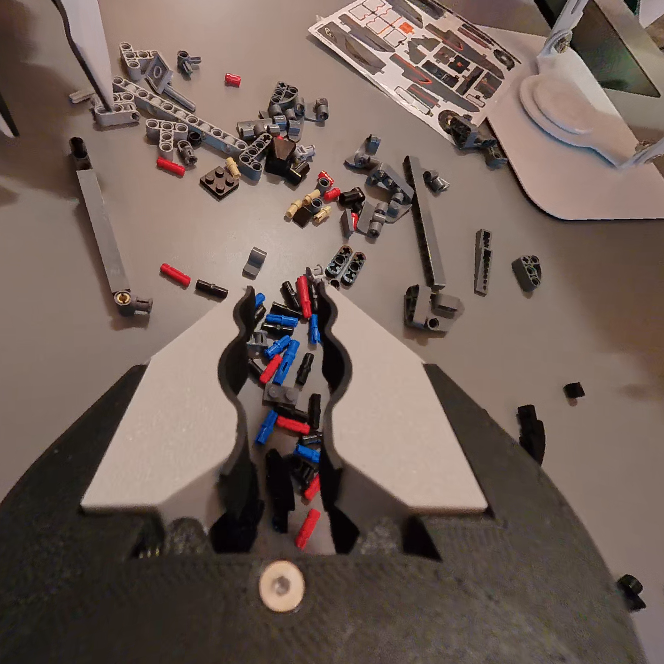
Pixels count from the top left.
> Determine whether the glossy sticker sheet at x=416, y=54 is positioned at a distance of less than 0.1 m from the camera.
No.
> Would the point at x=652, y=52 be more than 1 m from the camera in this shot?
No.
> Tell me the distance from the camera to the point at x=335, y=335. Roughly is fine.
It's roughly 0.10 m from the lens.
